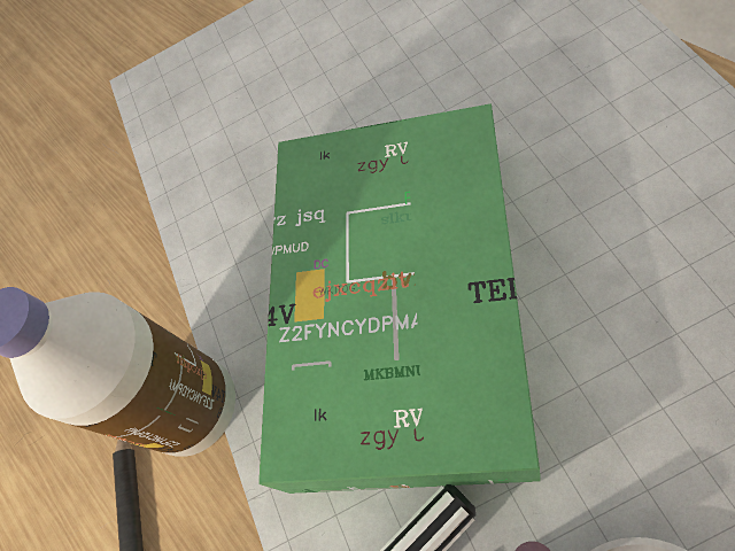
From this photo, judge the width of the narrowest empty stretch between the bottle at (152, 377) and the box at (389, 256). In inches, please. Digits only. 1.6
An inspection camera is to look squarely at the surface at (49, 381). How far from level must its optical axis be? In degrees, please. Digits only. 32
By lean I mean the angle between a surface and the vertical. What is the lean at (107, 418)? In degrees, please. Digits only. 0
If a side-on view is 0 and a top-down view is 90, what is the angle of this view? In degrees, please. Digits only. 61
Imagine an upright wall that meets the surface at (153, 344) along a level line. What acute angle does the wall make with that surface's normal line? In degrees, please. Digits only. 90
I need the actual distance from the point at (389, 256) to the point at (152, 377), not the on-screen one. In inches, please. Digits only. 6.0
